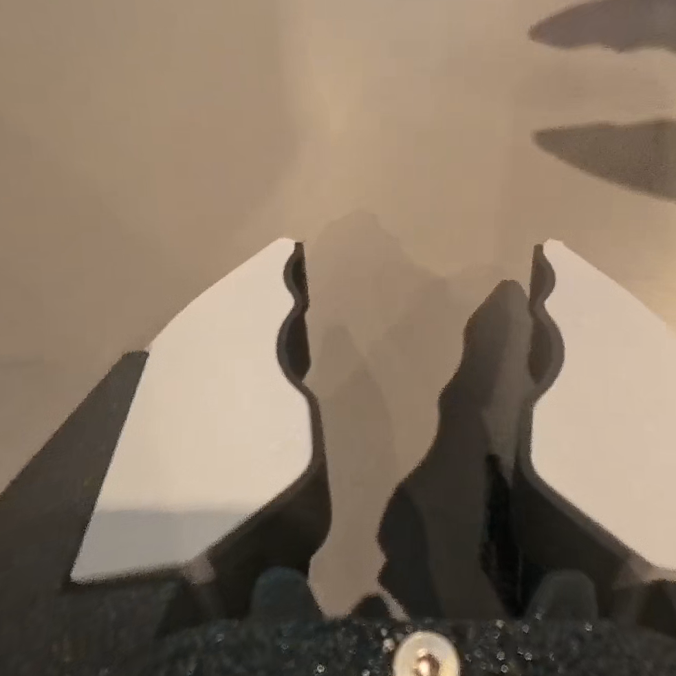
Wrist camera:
Weighing pixel [144, 16] against pixel [602, 645] for camera distance, the nearer is pixel [602, 645].
Pixel [618, 115] and pixel [602, 645] are 164 mm apart.
Pixel [18, 91] appears at a camera distance of 209 mm.
Pixel [435, 572] appears at a camera distance of 138 mm.
